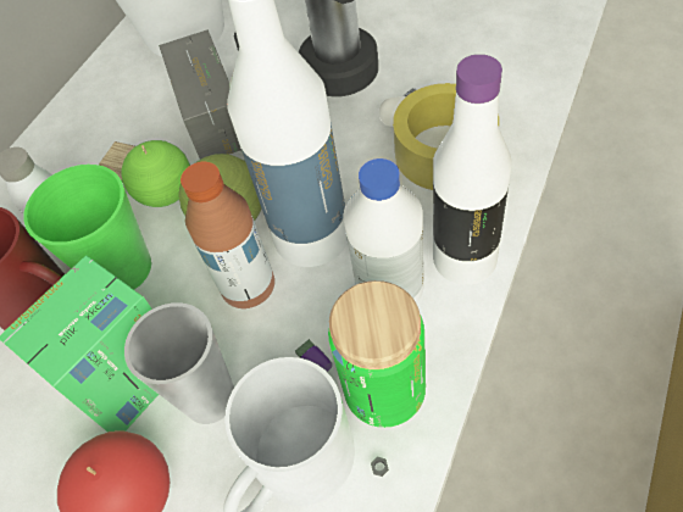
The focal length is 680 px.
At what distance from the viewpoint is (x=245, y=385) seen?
0.497 metres

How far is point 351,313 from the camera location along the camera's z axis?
0.472m

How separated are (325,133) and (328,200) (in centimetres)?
7.4

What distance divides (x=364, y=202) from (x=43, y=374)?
0.262m

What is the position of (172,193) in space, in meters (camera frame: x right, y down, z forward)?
(-0.169, -0.063, 0.679)

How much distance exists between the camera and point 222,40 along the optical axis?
85.1 cm

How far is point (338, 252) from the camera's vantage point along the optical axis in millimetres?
652

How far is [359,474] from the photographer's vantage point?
54.0 cm

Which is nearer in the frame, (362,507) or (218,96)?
(362,507)

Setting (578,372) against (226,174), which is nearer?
(226,174)

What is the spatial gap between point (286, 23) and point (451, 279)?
1.409 ft

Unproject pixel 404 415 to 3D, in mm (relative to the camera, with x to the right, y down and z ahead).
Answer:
(50, 126, 538)

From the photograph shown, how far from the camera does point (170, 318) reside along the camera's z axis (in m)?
0.524

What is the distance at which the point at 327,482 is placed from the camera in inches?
19.82

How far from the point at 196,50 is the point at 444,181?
1.207 feet

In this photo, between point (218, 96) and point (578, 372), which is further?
point (578, 372)

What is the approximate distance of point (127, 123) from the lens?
78.7cm
